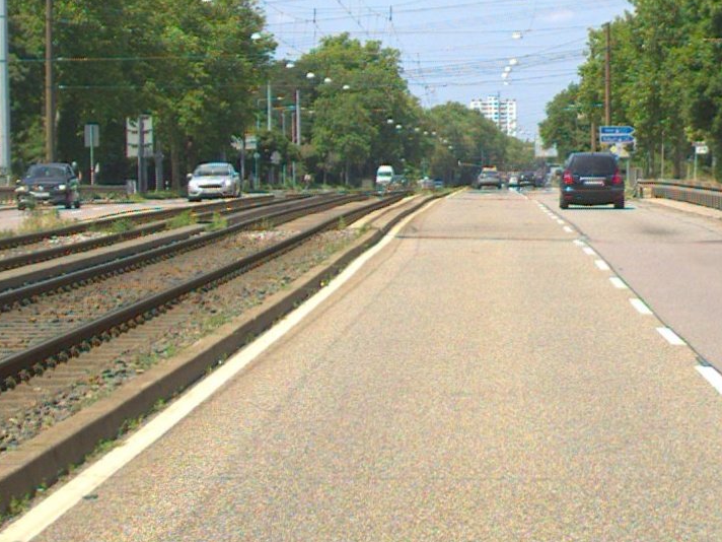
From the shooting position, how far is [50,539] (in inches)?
526

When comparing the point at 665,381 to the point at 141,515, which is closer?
the point at 141,515

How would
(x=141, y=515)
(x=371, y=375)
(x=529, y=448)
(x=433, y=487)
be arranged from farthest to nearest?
(x=371, y=375), (x=529, y=448), (x=433, y=487), (x=141, y=515)

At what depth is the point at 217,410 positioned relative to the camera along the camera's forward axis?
2005cm

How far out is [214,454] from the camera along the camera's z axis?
17170 mm

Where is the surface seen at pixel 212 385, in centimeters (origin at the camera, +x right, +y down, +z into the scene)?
(-94, 71, 2198)

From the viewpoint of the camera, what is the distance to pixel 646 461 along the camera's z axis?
17018 millimetres

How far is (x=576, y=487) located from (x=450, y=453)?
72.6 inches

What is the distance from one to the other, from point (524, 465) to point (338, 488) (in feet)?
5.09

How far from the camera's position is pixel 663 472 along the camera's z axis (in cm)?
1651

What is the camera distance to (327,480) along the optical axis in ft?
52.0

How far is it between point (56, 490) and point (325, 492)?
1.21m

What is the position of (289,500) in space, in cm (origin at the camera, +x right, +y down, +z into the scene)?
(-30, 97, 1489)

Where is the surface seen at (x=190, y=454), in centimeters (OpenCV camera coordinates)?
(-84, 89, 1716)

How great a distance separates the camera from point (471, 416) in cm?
1957

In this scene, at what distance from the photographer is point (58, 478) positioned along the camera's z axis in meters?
15.3

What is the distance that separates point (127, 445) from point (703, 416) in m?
3.79

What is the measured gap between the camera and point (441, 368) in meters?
24.1

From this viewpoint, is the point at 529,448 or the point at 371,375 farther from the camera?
the point at 371,375

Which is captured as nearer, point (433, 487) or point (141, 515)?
point (141, 515)

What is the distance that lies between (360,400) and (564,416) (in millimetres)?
1775

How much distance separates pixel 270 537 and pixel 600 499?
2.08m

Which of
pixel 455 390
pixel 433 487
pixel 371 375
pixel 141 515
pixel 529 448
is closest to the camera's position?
pixel 141 515
